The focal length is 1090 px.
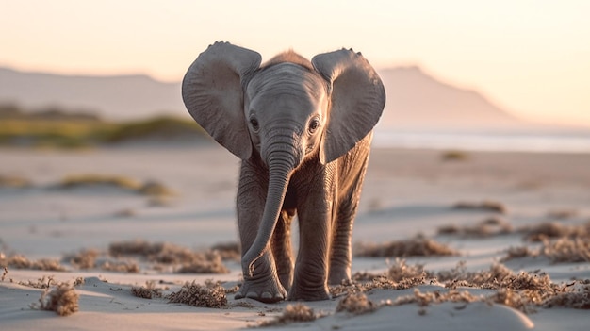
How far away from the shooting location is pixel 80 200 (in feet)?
82.3

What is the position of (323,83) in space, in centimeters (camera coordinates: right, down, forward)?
(26, -73, 976)

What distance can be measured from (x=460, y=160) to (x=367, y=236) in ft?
80.6

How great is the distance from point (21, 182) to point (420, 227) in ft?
40.6

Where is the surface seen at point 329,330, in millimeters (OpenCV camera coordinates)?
(221, 1058, 7004)

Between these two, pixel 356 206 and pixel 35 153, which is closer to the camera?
pixel 356 206

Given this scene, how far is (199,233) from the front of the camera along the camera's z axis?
65.0 feet

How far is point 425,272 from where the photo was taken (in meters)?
11.3

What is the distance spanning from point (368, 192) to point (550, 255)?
16.3m

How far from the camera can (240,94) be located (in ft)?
32.8

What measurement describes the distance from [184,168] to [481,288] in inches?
1235

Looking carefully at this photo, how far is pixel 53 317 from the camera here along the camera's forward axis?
7.37m

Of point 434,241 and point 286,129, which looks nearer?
point 286,129

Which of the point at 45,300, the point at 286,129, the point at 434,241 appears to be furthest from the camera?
the point at 434,241

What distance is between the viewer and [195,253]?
15.0 m

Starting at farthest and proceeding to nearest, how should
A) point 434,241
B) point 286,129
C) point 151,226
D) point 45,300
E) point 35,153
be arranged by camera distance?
point 35,153, point 151,226, point 434,241, point 286,129, point 45,300

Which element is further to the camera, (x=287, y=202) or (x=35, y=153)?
(x=35, y=153)

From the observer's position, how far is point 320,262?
9898 mm

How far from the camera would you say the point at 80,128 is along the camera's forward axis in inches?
2616

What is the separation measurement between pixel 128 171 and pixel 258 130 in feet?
96.5

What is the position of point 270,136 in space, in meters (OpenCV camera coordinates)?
(-0.21, -0.24, 9.01)

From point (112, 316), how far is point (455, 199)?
64.0 ft

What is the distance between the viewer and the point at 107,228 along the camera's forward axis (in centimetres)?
1986
